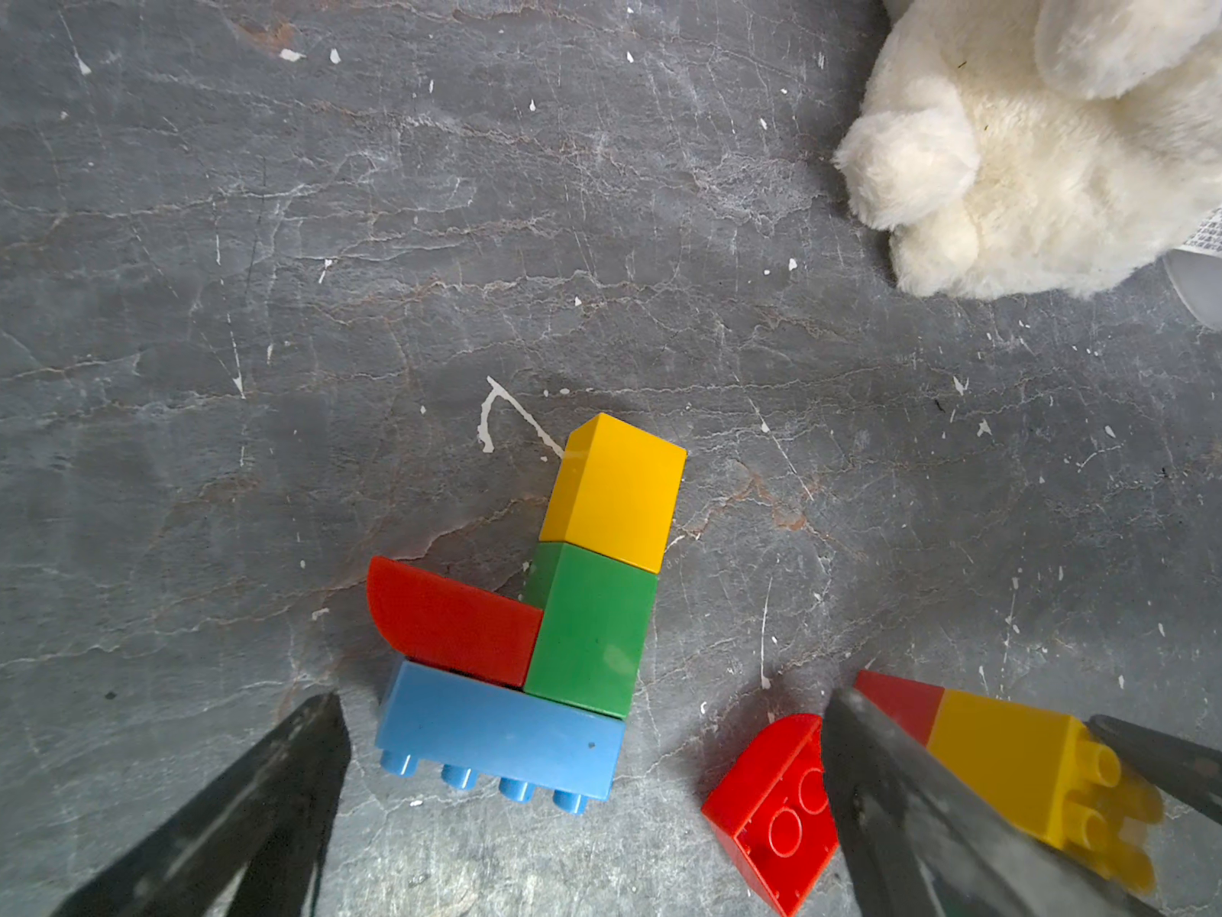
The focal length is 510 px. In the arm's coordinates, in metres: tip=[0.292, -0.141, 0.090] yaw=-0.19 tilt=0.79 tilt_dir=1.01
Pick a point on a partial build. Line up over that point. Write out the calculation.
Partial build: pixel (566, 636)
Going straight down, the gripper lands at: (524, 684)
Offset right in the image ≈ 0.011 m
Offset up in the image ≈ 0.010 m
Image right, in the arm's axes = (cos(yaw), sin(yaw)) = (cos(-0.19), sin(-0.19)) = (0.982, -0.189)
Image up, in the arm's axes = (-sin(yaw), cos(yaw)) = (0.189, 0.982)
Move = offset right · image right + offset up · image up = 0.011 · (0.982, -0.189) + 0.010 · (0.189, 0.982) = (0.013, 0.008) m
New position = tip + move = (0.292, -0.141) + (0.013, 0.008) = (0.305, -0.133) m
Length of the move = √(0.013² + 0.008²) = 0.015 m
Lined up already (within 0.02 m)? 0.015 < 0.02, so yes
